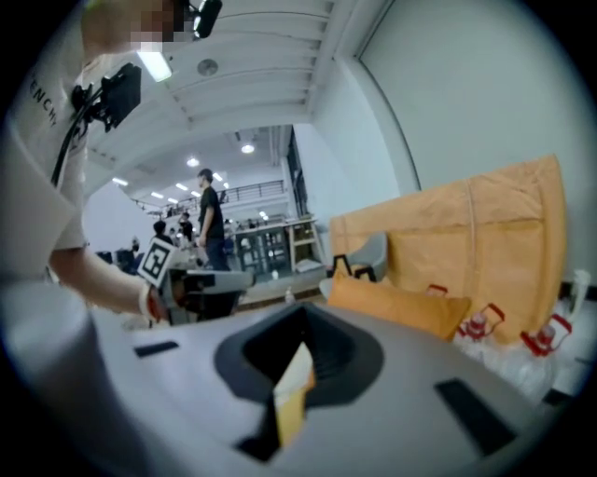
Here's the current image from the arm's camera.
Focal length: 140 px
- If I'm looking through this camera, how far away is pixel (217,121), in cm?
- around 153.9 cm
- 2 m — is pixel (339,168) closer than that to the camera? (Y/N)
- Y
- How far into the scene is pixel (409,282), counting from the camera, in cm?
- around 75.8 cm
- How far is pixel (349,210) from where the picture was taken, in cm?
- around 148.9 cm
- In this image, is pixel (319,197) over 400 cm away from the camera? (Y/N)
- N
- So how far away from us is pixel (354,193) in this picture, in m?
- around 1.321 m
